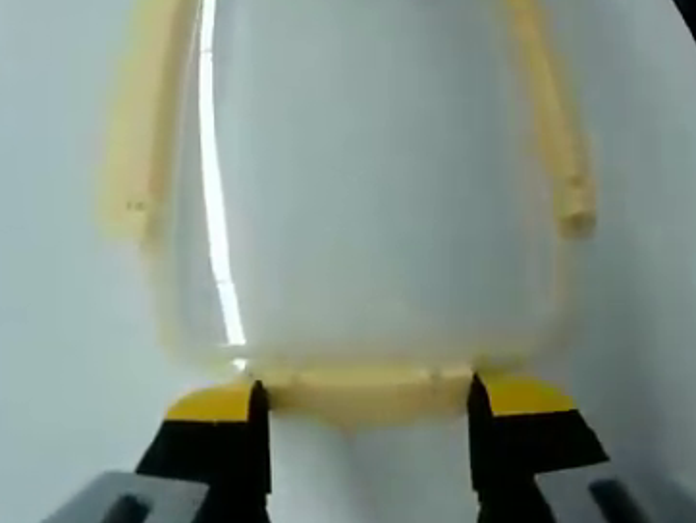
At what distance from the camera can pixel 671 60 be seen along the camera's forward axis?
5.53 inches

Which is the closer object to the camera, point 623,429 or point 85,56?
point 623,429

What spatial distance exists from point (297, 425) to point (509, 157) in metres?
0.13

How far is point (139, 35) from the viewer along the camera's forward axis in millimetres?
162

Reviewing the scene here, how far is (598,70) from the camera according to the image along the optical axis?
14.2 centimetres

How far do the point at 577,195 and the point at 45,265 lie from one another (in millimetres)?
241

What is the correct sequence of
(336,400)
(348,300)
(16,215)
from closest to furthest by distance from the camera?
(336,400) < (348,300) < (16,215)

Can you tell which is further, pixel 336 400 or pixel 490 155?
pixel 490 155

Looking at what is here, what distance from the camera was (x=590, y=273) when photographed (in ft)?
0.45

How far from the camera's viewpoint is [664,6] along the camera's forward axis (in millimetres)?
143

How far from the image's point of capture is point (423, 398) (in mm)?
120

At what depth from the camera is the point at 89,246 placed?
158 millimetres

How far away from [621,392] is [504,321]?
65 mm

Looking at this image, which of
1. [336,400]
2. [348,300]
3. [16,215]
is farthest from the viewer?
[16,215]

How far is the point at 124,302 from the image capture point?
6.02 inches

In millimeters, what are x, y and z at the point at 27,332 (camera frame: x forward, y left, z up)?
(160, 164, -45)

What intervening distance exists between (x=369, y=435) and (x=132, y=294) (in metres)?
0.11

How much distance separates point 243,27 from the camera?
0.15m

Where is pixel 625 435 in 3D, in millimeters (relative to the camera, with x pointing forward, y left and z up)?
(130, -112, -79)

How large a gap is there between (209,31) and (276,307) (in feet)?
0.41

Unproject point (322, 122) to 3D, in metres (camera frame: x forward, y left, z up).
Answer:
(0.147, 0.010, 0.052)

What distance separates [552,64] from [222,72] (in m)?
0.14
